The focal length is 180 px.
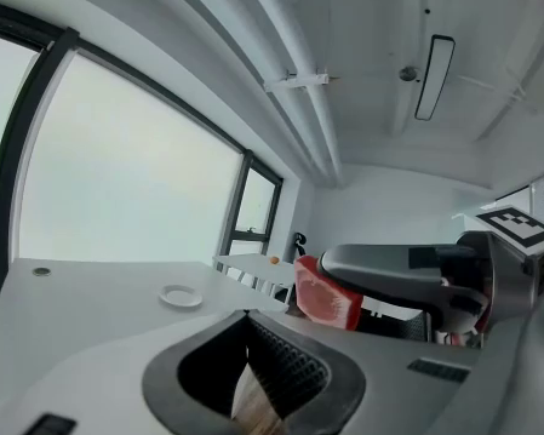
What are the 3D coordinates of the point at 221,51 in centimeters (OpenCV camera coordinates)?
(-25.2, -92.6, 78.4)

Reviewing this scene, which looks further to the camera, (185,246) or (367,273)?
(185,246)

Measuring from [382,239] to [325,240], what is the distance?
827 millimetres

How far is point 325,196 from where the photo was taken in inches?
110.51

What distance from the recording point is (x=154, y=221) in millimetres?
993

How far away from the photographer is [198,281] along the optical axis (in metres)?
0.694

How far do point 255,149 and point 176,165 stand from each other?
736 mm

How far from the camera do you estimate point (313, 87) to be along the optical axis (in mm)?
960

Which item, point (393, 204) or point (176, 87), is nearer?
point (176, 87)

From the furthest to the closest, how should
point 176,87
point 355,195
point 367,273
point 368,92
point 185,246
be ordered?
point 355,195, point 368,92, point 185,246, point 176,87, point 367,273

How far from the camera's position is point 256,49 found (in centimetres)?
74.0

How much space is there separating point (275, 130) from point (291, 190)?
0.862m

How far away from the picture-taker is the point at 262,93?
1117 millimetres

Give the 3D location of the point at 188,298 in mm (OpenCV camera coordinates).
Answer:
(-269, 269, 530)

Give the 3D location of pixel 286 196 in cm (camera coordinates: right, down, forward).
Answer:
(17.9, -25.1, 222.9)

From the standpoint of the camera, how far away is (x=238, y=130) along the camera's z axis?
1258 mm

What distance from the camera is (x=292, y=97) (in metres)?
1.100

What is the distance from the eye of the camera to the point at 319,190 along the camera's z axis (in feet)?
9.337

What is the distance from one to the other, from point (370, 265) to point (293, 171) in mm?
1949

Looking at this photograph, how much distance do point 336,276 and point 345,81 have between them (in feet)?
8.454

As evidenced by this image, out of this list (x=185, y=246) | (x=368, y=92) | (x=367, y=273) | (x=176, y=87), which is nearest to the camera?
(x=367, y=273)

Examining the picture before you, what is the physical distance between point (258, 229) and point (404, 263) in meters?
1.981

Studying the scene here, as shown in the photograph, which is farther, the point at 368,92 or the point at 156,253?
the point at 368,92
